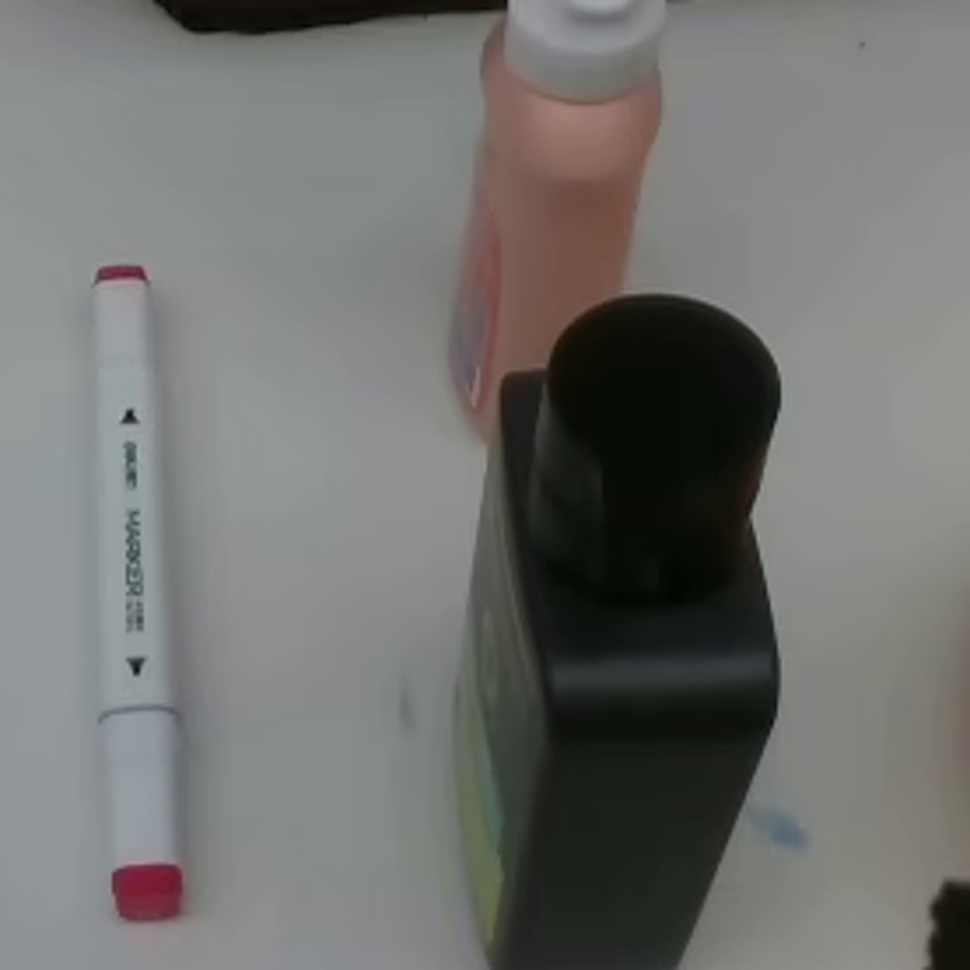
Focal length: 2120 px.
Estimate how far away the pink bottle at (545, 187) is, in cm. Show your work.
Actual size ≈ 3.1 cm
Opposite edges: (474, 179), (638, 198)
Size in pixels = √((638 - 474)² + (198 - 179)²) = 165 px
Depth = focal length · actual size / size in pixels = 2120 · 3.1 / 165 = 39.8 cm
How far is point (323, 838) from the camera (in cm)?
39.9
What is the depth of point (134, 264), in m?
0.488
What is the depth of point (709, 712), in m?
0.301
